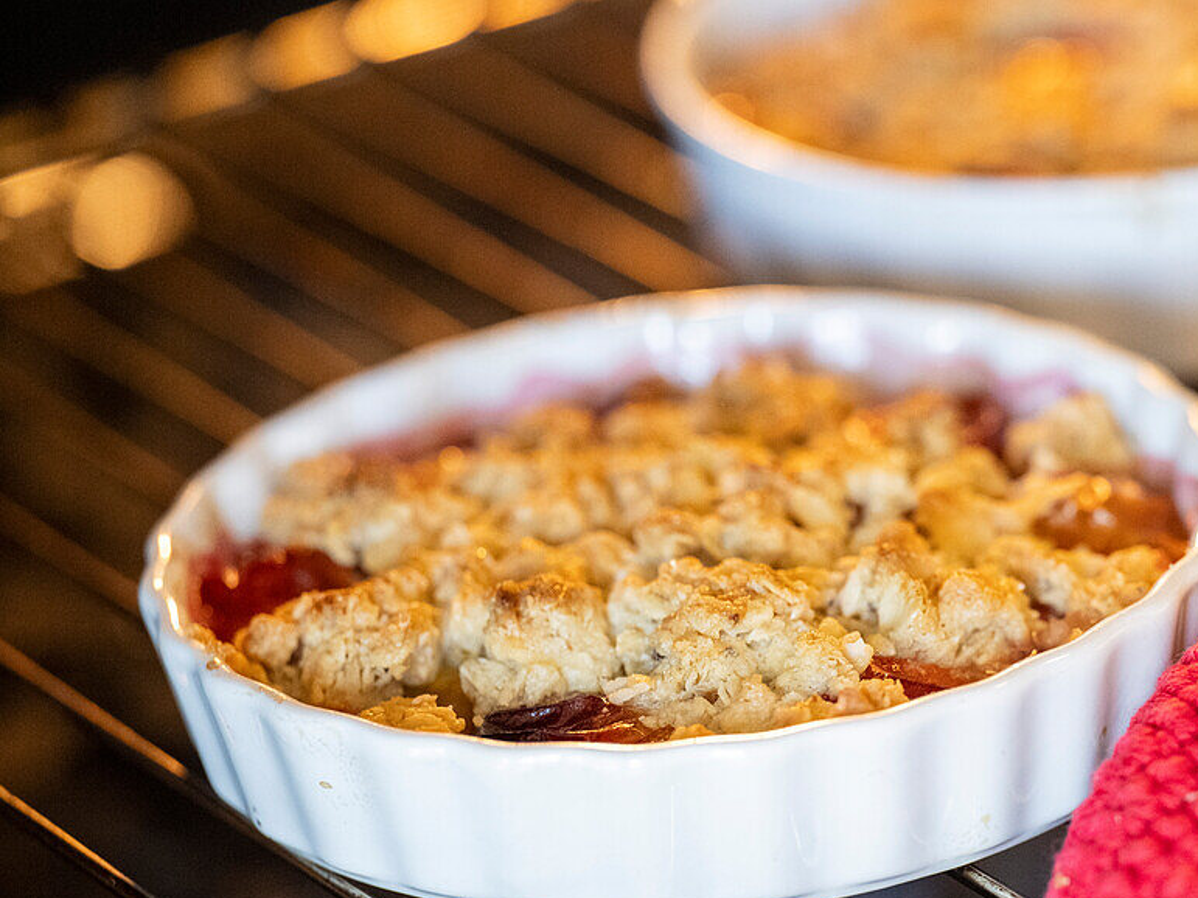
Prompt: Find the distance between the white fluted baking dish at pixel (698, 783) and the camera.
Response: The depth is 29.7 centimetres.

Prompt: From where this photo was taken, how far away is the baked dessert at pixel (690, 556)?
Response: 33.6 centimetres.

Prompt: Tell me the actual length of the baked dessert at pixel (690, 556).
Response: 12.8 centimetres or so.

